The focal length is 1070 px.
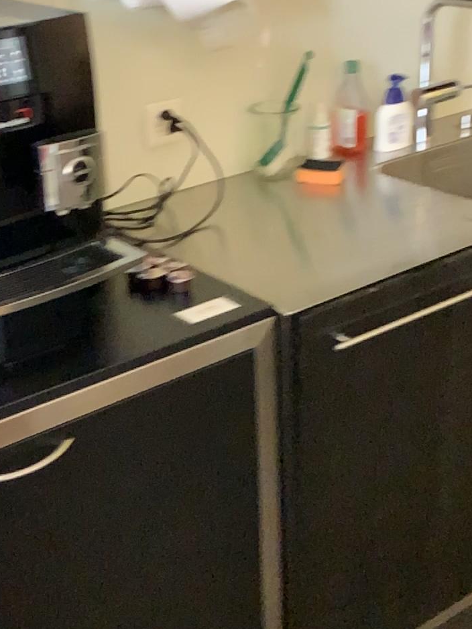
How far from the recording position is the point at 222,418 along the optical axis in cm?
164

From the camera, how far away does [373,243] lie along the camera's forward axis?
72.8 inches

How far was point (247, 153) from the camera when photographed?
7.48ft

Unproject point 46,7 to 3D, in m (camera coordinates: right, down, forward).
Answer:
(-0.32, -0.52, 1.79)

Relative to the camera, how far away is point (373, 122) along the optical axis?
240cm

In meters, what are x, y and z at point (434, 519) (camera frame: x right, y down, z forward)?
(0.38, 0.39, 2.07)

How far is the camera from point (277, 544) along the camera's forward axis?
71.0 inches

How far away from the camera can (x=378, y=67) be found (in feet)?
8.01

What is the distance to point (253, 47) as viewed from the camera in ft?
7.20

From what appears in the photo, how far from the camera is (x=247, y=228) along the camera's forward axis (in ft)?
6.54

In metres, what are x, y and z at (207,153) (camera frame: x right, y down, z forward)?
(-0.06, -0.34, 2.21)

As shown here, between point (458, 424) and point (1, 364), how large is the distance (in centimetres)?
93

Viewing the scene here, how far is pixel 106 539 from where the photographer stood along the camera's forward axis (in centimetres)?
157
